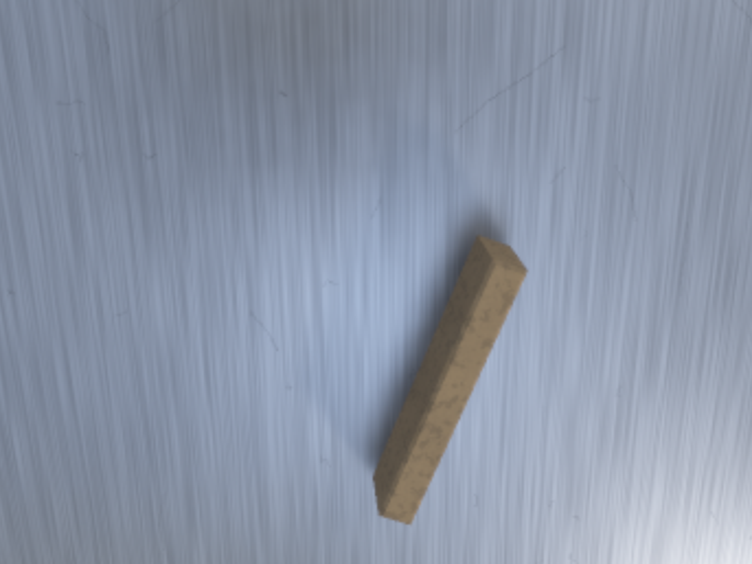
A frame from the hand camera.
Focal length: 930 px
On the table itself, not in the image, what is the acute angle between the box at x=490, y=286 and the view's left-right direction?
~69°
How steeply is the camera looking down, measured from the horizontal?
~70°
